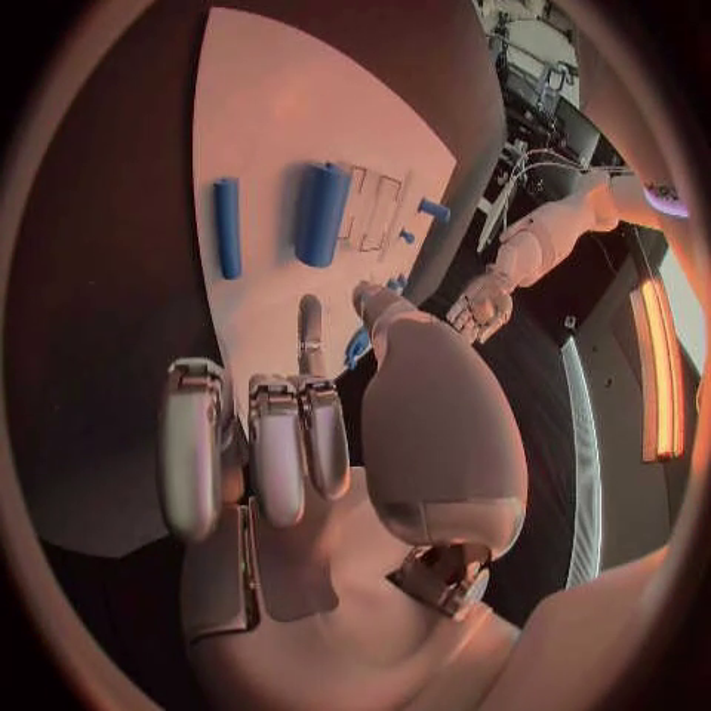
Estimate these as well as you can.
Depth comparison of point column 296, row 181 and point column 382, row 150: the farther is point column 382, row 150.
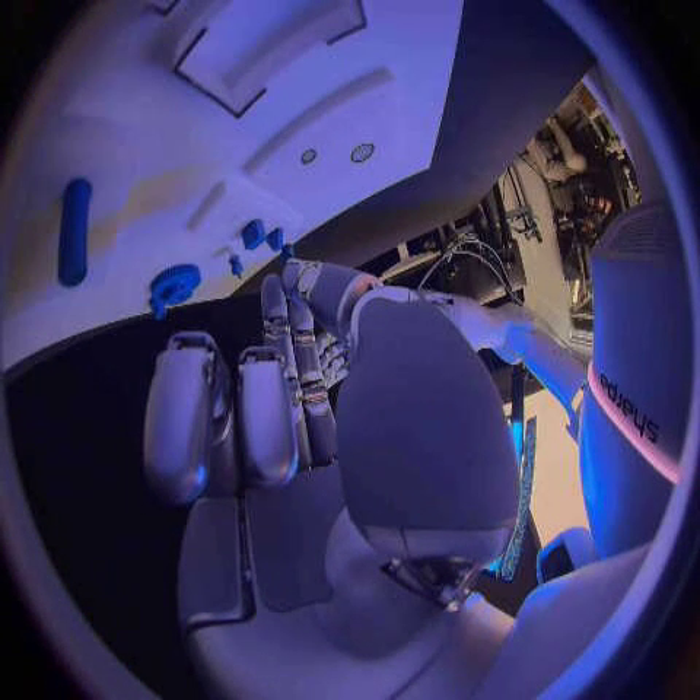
Depth comparison of point column 446, row 193 and point column 242, row 216: the farther is point column 446, row 193.
